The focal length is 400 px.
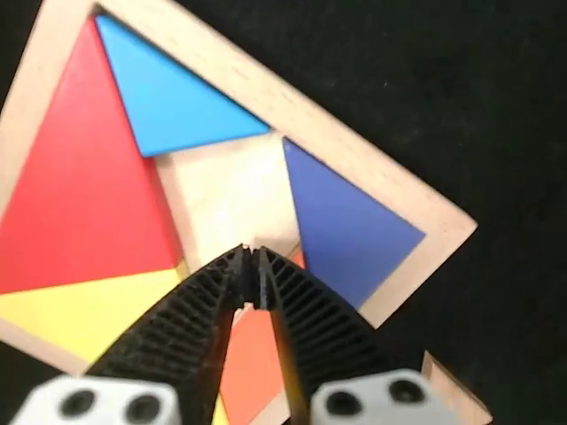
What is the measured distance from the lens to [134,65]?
9.5 centimetres

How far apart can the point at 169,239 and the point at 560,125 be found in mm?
109

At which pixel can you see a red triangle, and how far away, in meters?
(81, 187), 0.105 meters

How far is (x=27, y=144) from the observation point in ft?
0.333

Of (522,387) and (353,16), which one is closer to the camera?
(353,16)

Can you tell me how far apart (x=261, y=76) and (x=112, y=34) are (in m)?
0.035

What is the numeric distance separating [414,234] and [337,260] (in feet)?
0.074

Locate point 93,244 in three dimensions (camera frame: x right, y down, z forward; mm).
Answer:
(-51, 11, 112)

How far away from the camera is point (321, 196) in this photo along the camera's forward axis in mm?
108

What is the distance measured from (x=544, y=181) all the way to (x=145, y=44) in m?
0.110

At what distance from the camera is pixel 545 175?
11.1cm

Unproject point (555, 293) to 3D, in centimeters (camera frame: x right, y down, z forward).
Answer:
(8.7, 2.7, 12.7)

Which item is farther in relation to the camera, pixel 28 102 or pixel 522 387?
pixel 522 387

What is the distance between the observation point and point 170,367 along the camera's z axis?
8.4cm

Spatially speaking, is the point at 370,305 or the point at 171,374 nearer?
the point at 171,374

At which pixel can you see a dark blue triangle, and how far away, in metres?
[345,220], 0.111 metres

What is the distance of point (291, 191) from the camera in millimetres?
111

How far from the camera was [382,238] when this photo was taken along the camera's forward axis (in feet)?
0.368

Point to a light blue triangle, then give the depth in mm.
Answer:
(169, 102), 98 mm

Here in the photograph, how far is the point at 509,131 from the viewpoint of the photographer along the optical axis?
106mm
